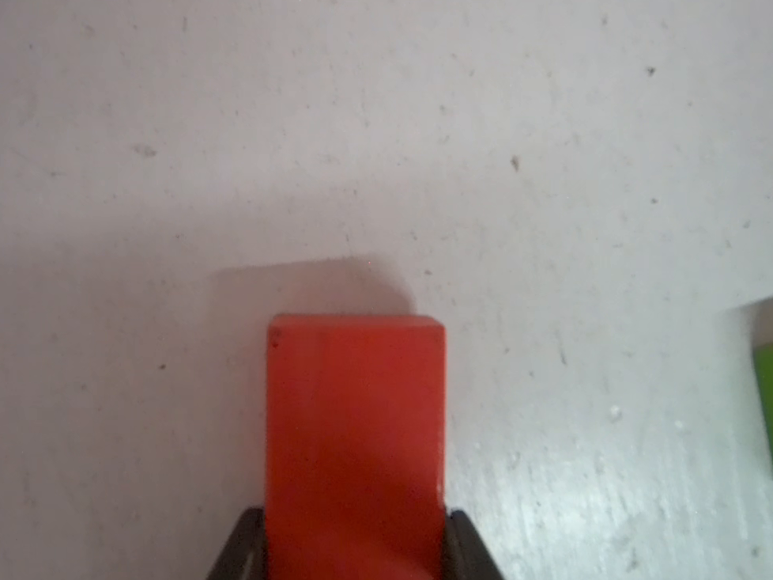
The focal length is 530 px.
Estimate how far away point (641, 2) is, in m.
0.107
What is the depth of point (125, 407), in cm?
9.5
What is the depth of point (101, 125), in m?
0.094
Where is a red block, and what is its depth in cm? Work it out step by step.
Position in the image: (353, 369)
Edge pixels: (265, 518), (444, 518)
Apparent size = 444 - 265 = 179 px
Actual size ≈ 2.9 cm
Distance from the camera = focal length * actual size / apparent size = 530 * 2.9 / 179 = 8.6 cm
